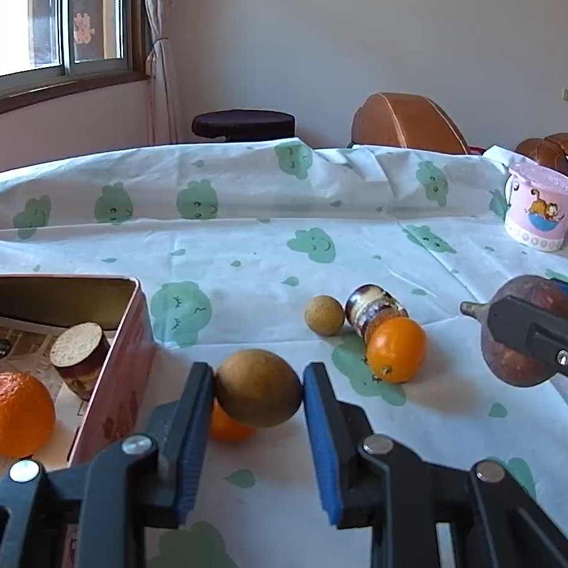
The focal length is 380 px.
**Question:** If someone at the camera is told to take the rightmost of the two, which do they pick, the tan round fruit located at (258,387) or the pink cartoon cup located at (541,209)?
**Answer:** the pink cartoon cup

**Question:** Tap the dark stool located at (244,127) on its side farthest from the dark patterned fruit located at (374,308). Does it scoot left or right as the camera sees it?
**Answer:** right

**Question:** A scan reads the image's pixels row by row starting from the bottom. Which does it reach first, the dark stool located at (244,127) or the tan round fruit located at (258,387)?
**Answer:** the tan round fruit

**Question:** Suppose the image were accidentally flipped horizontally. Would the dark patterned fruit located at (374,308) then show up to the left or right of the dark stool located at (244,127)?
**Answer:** left

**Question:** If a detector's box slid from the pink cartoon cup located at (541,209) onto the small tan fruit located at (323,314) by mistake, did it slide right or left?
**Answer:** left

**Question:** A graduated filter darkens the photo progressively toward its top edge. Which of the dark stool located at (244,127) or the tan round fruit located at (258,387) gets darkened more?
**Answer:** the dark stool

